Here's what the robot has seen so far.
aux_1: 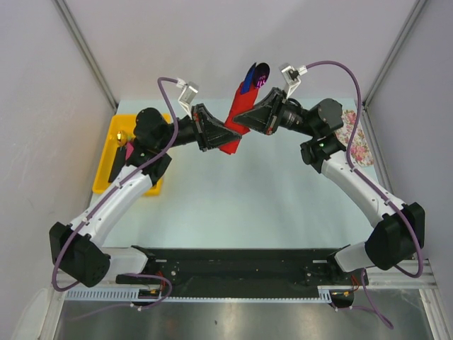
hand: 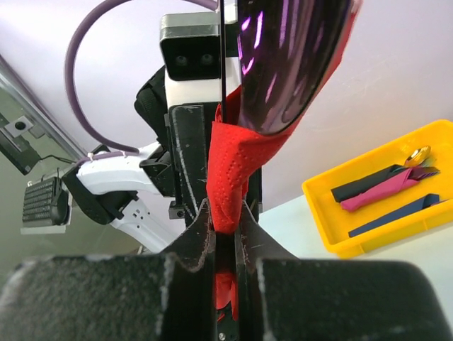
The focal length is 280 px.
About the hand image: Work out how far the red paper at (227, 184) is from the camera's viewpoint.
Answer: 8.7 cm
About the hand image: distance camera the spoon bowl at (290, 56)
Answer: 5.8 cm
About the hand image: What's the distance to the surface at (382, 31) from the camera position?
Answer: 63.1 cm
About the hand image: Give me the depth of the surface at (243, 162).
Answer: 8.0 cm
